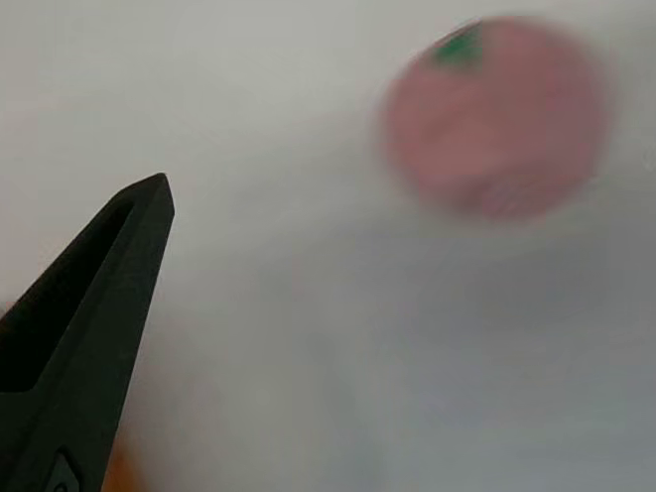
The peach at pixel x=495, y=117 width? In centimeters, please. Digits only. 8.7
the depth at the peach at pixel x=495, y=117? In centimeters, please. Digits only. 25.1
